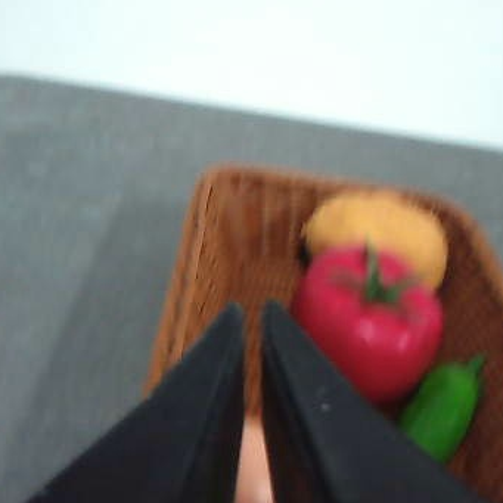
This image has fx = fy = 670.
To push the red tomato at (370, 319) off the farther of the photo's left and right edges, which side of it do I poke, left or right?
right

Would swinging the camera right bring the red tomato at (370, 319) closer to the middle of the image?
yes

